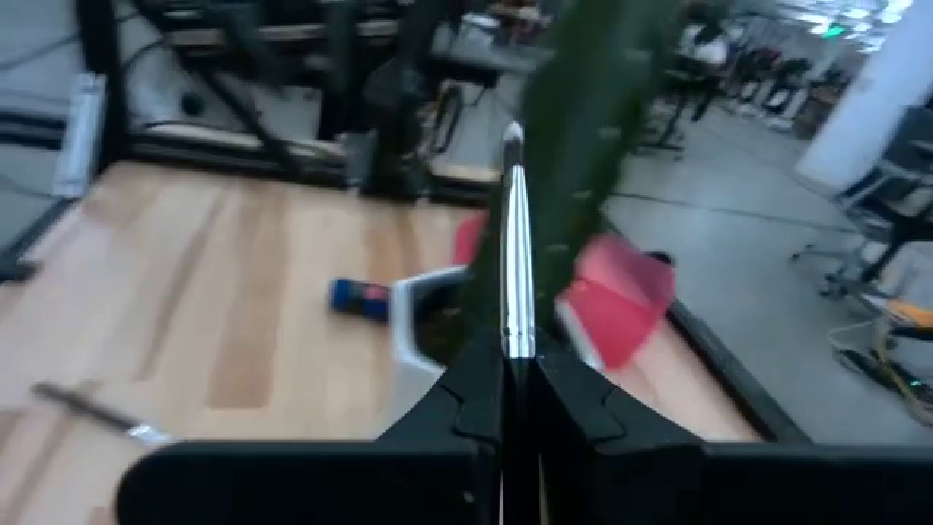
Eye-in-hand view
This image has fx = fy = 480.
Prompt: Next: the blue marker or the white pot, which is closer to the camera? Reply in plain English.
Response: Closer: the white pot

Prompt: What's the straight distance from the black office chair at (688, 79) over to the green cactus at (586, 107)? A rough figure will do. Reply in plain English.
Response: My estimate is 543 cm.

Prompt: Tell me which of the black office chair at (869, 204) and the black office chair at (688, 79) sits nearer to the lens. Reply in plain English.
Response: The black office chair at (869, 204) sits closer.

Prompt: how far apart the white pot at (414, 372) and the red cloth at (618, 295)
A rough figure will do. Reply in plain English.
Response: My estimate is 47 cm.

